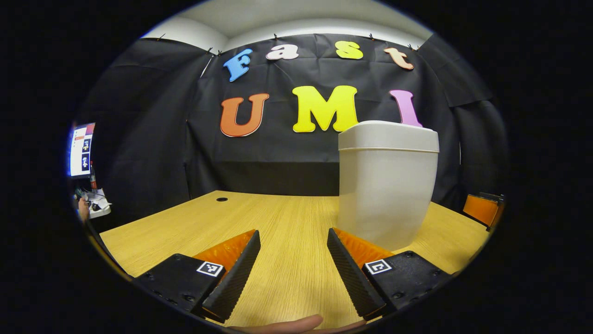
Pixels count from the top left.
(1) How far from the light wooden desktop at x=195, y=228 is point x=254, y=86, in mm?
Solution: Around 841 mm, point to point.
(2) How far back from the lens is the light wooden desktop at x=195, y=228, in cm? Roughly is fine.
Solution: 31 cm.
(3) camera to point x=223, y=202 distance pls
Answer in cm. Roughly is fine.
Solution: Close to 55 cm.
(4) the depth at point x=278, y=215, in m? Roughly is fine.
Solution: The depth is 0.46 m.
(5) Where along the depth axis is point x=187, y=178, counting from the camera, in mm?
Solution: Maybe 753 mm.
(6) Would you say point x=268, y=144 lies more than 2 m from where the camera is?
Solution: no
